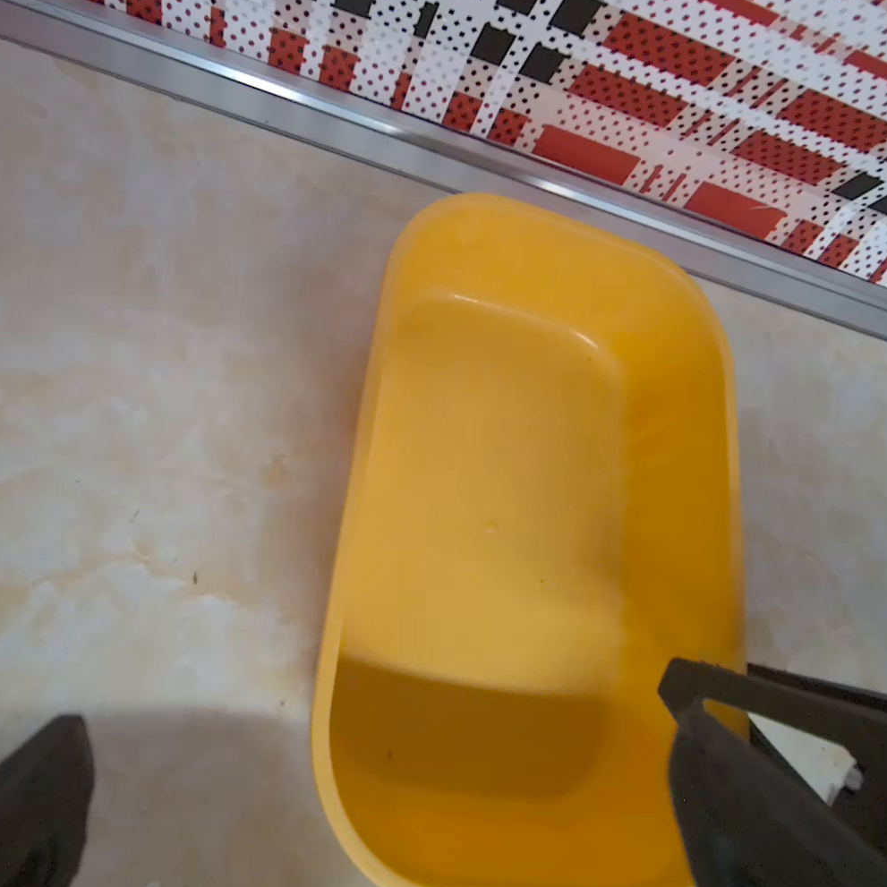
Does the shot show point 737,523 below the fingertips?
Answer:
No.
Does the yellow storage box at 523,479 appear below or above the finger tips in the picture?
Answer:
Above.
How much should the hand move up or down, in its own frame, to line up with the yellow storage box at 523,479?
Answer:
7.8 centimeters down.
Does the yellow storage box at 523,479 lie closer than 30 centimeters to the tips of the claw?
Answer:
Yes.
